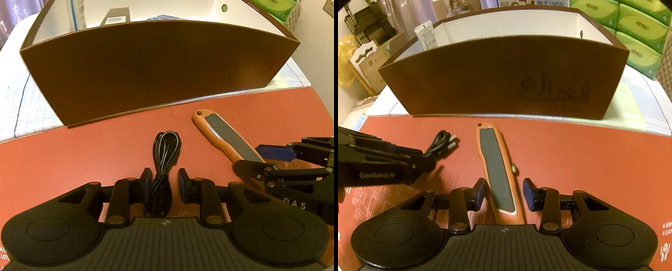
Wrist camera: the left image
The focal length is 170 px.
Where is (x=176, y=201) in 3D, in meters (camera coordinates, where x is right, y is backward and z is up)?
(0.010, -0.166, -0.069)

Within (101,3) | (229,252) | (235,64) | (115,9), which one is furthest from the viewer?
(101,3)

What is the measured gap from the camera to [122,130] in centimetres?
19.4

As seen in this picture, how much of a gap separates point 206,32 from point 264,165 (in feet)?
0.450

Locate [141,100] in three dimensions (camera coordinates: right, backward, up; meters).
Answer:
(-0.030, -0.190, 0.041)

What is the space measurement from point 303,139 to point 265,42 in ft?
0.424

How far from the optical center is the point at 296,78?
321 mm

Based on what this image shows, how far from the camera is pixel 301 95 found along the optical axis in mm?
295

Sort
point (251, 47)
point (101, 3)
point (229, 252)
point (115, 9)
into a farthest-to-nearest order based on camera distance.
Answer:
point (101, 3) → point (115, 9) → point (251, 47) → point (229, 252)

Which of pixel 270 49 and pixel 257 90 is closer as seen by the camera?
pixel 270 49

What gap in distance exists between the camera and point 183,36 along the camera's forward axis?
12.1 centimetres

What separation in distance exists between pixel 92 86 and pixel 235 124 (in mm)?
188

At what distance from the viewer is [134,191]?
0.332ft

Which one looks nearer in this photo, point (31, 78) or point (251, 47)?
point (251, 47)

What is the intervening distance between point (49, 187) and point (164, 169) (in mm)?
132

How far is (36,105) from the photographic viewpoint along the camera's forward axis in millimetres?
183

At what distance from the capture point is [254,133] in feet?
0.727

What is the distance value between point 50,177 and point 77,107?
0.284ft

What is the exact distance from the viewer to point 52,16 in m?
0.139

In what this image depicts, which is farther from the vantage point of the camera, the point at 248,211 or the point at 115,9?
the point at 115,9

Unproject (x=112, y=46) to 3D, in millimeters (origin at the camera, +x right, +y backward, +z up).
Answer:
(-41, -109, 66)

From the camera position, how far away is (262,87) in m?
0.268

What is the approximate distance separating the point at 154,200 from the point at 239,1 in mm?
381
